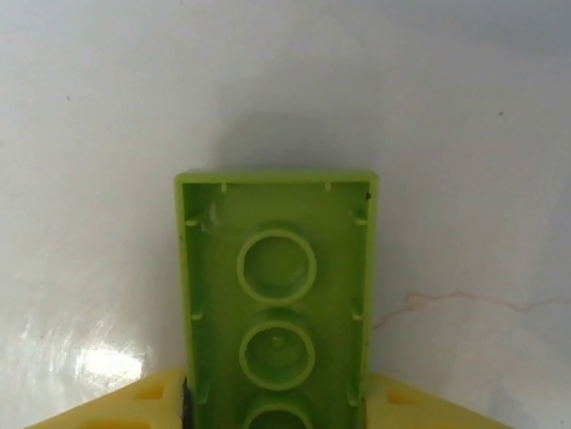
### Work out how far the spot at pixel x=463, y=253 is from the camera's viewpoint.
around 3.5 inches

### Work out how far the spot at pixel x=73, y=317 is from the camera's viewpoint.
around 3.6 inches

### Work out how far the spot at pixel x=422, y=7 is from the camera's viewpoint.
around 3.2 inches

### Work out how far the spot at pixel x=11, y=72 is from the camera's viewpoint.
around 3.3 inches

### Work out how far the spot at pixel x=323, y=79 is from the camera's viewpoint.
around 3.3 inches

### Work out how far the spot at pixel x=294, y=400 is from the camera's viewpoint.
around 3.3 inches

